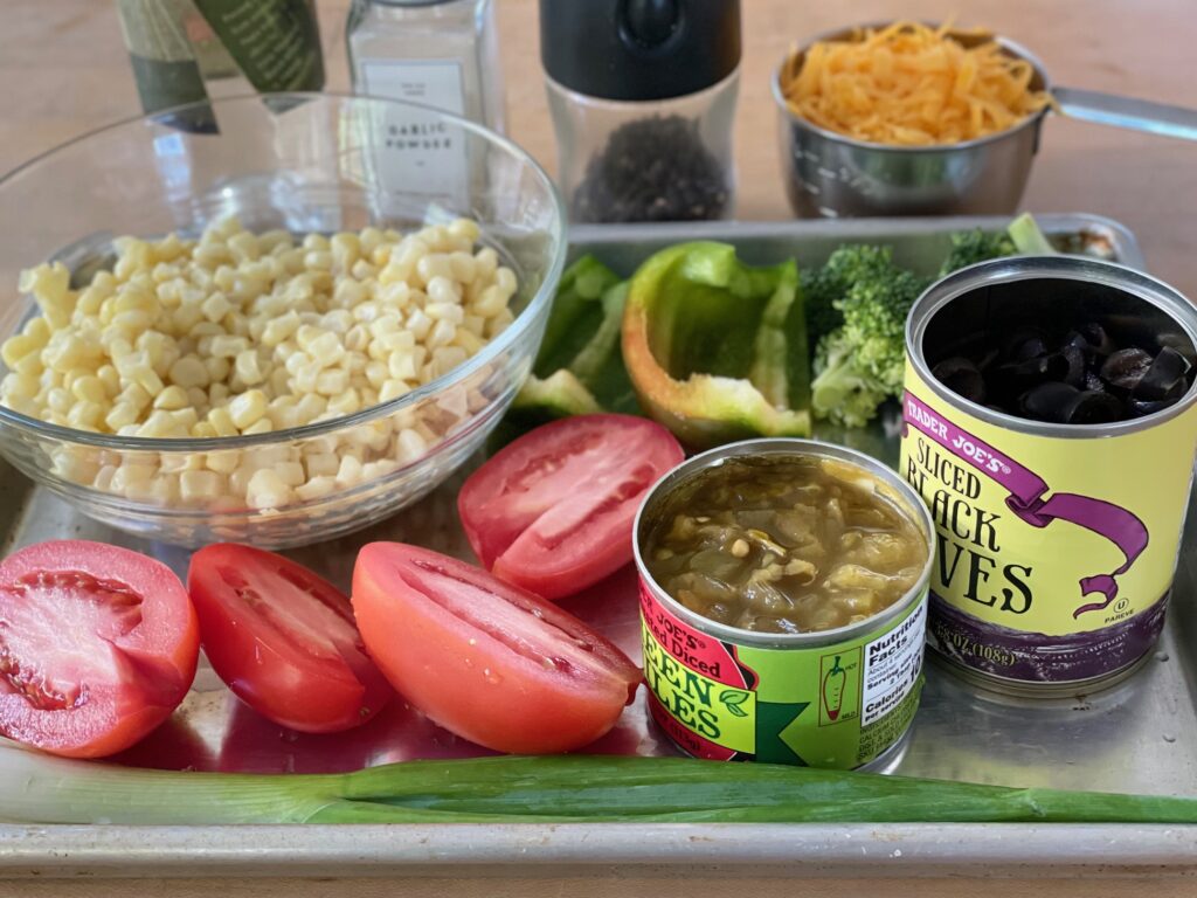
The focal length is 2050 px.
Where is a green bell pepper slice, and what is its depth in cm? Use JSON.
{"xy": [718, 345], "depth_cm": 56.4}
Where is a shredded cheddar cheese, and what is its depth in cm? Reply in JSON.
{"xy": [911, 87], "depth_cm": 61.4}
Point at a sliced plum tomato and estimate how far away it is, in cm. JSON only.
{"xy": [488, 653], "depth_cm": 44.6}
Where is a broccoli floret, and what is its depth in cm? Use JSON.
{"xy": [864, 338], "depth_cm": 54.1}
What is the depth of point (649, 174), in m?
0.615
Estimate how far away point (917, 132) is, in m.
0.597
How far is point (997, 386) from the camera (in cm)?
46.2
